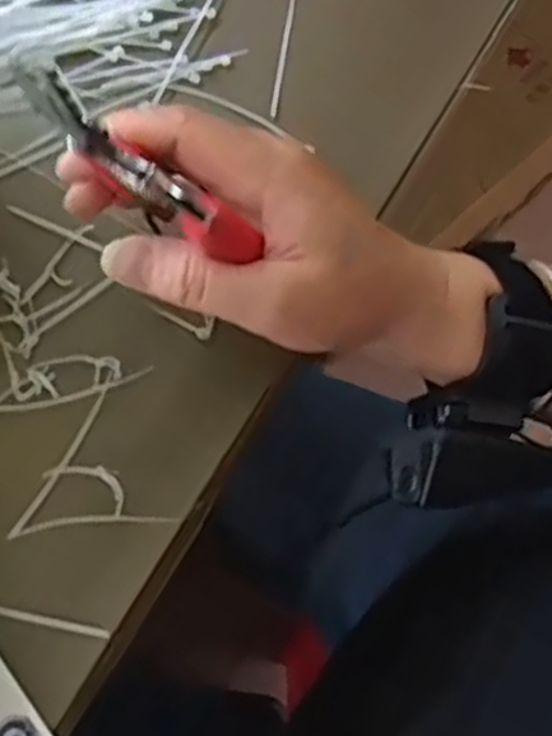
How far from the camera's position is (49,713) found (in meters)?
0.34

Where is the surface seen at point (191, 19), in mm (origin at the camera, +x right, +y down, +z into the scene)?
(-40, -165, 398)

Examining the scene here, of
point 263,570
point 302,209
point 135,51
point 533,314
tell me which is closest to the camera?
point 302,209

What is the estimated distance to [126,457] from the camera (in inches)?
13.86

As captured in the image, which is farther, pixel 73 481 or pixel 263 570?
pixel 263 570

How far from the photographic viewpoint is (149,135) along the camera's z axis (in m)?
0.27

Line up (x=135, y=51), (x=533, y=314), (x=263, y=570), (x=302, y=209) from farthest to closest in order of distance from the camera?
(x=263, y=570) → (x=135, y=51) → (x=533, y=314) → (x=302, y=209)

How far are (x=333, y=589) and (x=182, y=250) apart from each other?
14.65 inches

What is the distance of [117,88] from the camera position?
390 millimetres

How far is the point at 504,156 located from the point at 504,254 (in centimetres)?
61.3

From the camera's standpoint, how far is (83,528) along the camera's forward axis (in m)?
0.35

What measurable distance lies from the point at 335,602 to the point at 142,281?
0.37 metres

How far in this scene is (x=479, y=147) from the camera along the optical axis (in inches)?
35.28

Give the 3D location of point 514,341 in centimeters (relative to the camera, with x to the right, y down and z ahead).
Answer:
(8.7, -1.0, 31.9)

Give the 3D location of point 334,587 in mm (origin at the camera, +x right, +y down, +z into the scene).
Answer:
(39, 138, 597)

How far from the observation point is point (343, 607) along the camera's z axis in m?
0.60

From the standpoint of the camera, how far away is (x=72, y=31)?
39.4 centimetres

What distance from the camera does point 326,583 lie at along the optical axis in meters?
0.60

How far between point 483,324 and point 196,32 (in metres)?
0.20

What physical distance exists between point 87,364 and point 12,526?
66 millimetres

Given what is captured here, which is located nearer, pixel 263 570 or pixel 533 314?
pixel 533 314

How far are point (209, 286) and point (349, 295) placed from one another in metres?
0.04

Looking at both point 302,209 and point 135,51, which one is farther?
point 135,51
